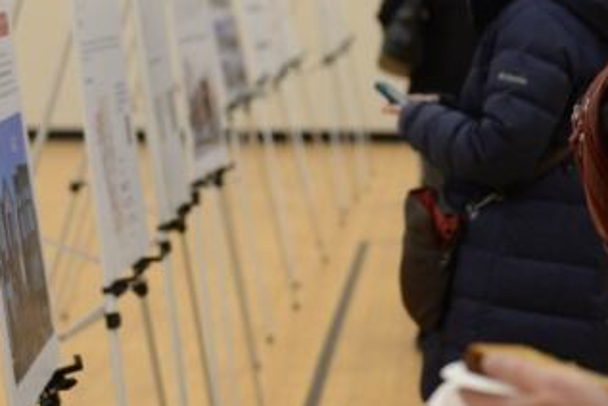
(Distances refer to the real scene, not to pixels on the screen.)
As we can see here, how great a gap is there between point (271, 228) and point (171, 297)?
455 centimetres

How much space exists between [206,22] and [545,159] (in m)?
2.18

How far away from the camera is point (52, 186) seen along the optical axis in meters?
9.60

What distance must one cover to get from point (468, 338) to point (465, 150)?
0.33m

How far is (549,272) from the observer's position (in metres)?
3.18

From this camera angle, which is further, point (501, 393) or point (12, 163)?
point (12, 163)

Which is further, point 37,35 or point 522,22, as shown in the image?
point 37,35

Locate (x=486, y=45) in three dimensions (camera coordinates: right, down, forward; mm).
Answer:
(326, -284, 3205)

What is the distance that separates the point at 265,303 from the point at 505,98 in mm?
3611

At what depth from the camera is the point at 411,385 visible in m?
5.68

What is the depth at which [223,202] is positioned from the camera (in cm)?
511

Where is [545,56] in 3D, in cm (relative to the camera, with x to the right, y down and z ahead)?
(42, -26, 311)

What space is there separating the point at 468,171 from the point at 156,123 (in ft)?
3.45

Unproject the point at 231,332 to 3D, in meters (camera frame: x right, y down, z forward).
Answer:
(-0.26, 0.45, 6.22)

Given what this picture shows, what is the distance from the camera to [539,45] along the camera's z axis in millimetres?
3113

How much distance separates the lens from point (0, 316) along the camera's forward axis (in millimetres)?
2586

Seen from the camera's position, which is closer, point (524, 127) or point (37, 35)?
point (524, 127)

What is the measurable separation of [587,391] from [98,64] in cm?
228

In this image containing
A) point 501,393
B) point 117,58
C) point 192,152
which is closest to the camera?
point 501,393

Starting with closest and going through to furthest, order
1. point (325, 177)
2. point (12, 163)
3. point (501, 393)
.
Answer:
point (501, 393) < point (12, 163) < point (325, 177)

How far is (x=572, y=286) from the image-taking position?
316 cm

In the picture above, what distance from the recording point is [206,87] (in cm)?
512

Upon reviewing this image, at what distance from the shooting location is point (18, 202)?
2841mm
